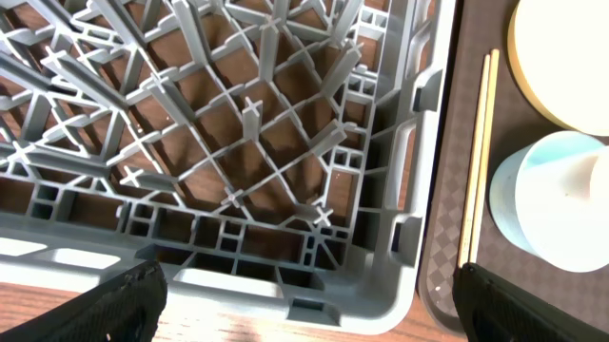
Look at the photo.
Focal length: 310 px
Question: How far does the hand have to reach forward to get level with the grey dish rack at 337,284, in inches?
Answer: 3.6 inches

Question: To center the gripper's aim on the grey dish rack at 337,284, which vertical direction in the camera picture?
Answer: down

Question: How far do I shift left or right to line up with the grey dish rack at 337,284, in inches?
Answer: right: 0.9 inches

